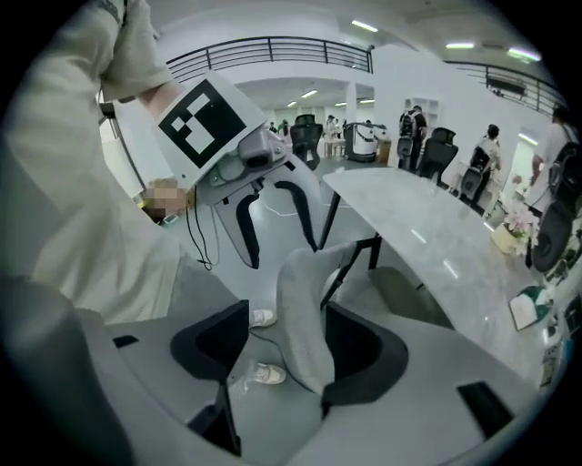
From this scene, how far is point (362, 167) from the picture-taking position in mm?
3104

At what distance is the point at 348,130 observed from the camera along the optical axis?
3.094 m

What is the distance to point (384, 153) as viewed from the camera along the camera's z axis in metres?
3.097

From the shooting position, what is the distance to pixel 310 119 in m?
1.506

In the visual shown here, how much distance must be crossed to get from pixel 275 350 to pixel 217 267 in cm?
102.7

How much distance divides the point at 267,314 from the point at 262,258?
628 mm

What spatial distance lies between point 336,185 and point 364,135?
12.446 ft

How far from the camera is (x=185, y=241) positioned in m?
1.732

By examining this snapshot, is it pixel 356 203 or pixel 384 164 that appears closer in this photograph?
pixel 356 203

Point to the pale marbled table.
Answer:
[427,236]

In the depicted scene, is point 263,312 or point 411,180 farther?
point 263,312

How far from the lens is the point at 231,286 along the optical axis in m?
1.210

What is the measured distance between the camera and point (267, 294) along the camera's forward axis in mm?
1123

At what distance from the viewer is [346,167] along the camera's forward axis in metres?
3.152

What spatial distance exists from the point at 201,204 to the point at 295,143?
2230mm

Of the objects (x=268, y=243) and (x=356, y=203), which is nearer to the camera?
(x=356, y=203)

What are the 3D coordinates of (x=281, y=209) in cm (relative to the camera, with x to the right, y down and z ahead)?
(-10.1, -38.0, 203.0)

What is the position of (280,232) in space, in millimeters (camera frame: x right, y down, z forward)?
(-94, -32, 1670)
